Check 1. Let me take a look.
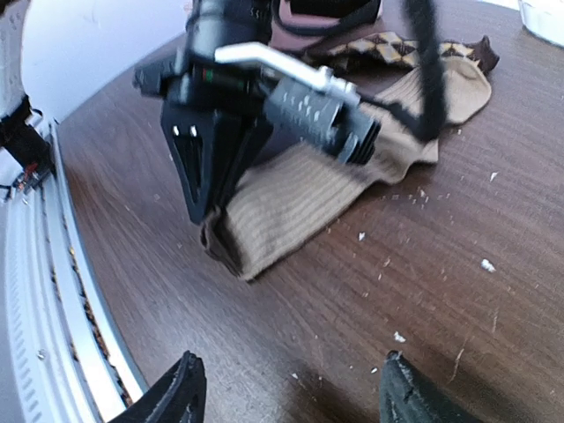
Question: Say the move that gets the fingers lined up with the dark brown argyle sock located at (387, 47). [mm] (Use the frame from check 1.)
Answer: right: 104, up: 135

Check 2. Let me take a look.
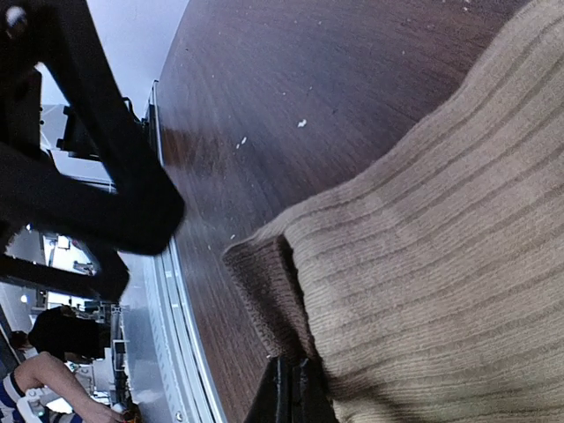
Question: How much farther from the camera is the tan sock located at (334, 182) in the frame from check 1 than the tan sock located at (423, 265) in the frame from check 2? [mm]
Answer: 134

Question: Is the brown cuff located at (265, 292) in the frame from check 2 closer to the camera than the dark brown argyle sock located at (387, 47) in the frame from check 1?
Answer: Yes.

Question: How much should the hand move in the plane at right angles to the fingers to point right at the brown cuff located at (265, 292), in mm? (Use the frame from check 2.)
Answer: left: 9, up: 19

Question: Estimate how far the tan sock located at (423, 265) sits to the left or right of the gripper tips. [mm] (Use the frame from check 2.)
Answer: right: 31

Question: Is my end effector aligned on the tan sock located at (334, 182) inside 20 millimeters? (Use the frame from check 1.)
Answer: No.

